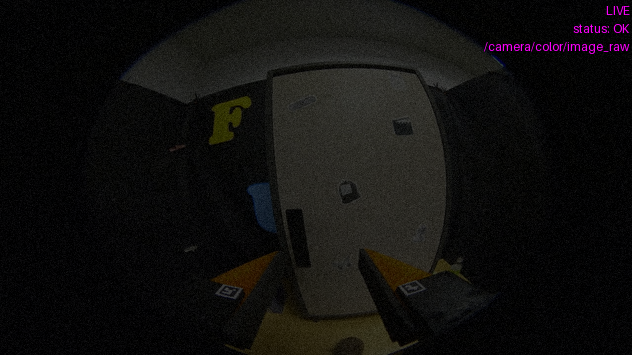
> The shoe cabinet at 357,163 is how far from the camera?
Roughly 25.6 cm.
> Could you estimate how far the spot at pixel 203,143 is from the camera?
Roughly 68.1 cm.
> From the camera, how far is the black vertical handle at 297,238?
Roughly 27.7 cm.
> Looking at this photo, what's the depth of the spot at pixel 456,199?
Roughly 74.9 cm.
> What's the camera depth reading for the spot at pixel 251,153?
Roughly 72.3 cm.
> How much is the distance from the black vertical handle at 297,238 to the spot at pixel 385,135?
Roughly 25.8 cm.
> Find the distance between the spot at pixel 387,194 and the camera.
Roughly 25.6 cm.
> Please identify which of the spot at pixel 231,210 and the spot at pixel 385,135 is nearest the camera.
The spot at pixel 385,135.
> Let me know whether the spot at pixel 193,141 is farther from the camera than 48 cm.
Yes.
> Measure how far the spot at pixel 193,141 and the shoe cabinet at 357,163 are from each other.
Roughly 90.1 cm.
